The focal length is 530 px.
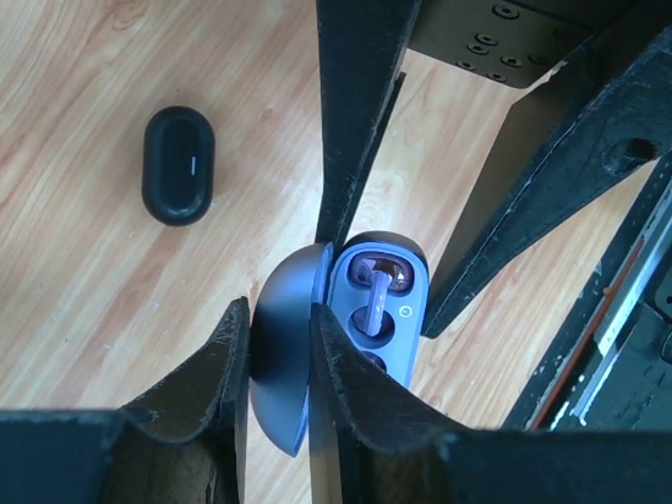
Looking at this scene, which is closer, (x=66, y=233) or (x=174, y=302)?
(x=66, y=233)

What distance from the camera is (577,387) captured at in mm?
412

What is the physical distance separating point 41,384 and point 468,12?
28.7 cm

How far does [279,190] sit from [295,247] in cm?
3.7

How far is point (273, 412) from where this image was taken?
14.1 cm

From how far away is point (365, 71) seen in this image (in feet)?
0.366

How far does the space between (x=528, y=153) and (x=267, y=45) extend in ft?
0.779

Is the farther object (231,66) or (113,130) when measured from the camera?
(231,66)

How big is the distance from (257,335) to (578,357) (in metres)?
0.358

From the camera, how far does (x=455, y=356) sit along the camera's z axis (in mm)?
375

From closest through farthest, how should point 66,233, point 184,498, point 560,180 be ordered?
point 184,498 < point 560,180 < point 66,233

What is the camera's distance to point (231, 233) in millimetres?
318

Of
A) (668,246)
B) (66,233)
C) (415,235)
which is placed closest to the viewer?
(66,233)

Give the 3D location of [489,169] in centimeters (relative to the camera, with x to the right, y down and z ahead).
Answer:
(4.4, -2.4, 15.9)

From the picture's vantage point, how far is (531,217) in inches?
4.97

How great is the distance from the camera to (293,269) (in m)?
0.135

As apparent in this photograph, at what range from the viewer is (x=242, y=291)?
1.059 feet

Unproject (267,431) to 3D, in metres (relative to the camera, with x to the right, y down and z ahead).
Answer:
(-0.019, 0.050, 0.146)

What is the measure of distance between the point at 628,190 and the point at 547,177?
34.6 centimetres

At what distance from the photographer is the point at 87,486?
0.099 feet

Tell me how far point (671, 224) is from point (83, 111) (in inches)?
16.94

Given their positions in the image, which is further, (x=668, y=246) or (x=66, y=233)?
(x=668, y=246)

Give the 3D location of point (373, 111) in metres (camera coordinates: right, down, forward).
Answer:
(0.008, -0.031, 0.119)
